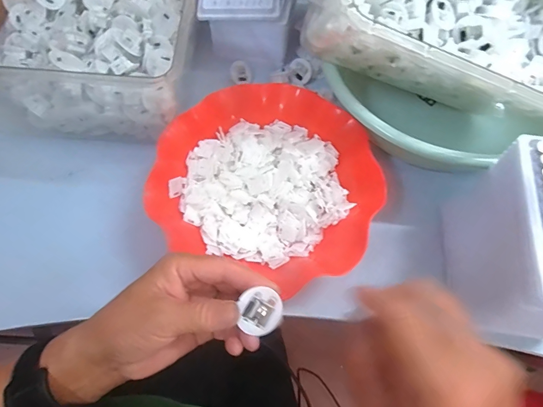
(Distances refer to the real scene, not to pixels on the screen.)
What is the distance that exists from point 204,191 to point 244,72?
0.19 m

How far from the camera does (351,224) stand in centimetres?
36.5

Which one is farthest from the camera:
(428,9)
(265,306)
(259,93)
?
(259,93)

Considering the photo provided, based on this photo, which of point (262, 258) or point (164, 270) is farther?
point (262, 258)

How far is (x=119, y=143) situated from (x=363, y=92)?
0.32 metres

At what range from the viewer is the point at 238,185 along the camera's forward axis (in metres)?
0.39

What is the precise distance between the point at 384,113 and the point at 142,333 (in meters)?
0.41

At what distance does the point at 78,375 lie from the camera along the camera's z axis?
25.4 cm

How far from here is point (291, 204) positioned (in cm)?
39.4

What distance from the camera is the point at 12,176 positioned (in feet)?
1.36

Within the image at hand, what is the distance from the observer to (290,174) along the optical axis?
1.304 feet

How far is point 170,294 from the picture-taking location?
0.26 metres

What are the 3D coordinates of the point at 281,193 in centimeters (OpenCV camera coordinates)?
(1.0, -1.2, 39.5)

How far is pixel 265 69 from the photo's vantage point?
0.49 m

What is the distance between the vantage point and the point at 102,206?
43.3 cm

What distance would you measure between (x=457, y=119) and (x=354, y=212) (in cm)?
22.1

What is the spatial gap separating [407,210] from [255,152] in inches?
7.27

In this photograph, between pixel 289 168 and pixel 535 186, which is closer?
pixel 535 186

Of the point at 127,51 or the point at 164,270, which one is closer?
the point at 164,270

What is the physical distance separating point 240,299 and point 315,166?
7.68 inches

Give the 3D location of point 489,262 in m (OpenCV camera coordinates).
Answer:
(0.179, 0.048, 0.310)

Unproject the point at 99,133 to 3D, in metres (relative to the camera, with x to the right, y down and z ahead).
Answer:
(-0.198, -0.081, 0.415)

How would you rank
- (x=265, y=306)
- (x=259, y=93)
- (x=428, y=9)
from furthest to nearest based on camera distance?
(x=259, y=93) → (x=428, y=9) → (x=265, y=306)
